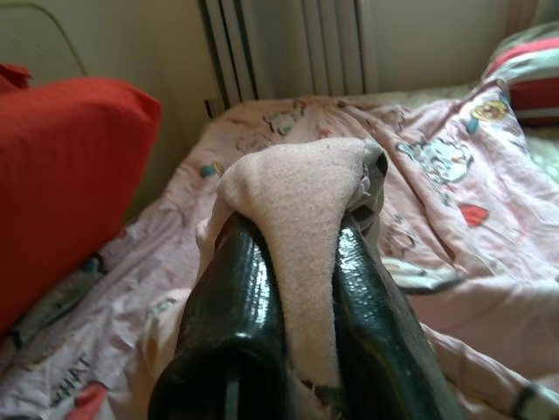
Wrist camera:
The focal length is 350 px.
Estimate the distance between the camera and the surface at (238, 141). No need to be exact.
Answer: about 1073 mm
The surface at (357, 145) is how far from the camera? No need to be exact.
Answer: about 83 mm
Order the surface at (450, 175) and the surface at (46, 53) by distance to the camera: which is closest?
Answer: the surface at (450, 175)
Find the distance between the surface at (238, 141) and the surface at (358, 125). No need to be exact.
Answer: about 370 mm
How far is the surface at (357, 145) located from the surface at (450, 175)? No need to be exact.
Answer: about 792 mm
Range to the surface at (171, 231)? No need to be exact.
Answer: about 737 mm
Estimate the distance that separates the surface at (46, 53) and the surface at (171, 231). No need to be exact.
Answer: about 607 mm
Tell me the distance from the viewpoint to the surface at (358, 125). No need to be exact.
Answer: about 1045 mm
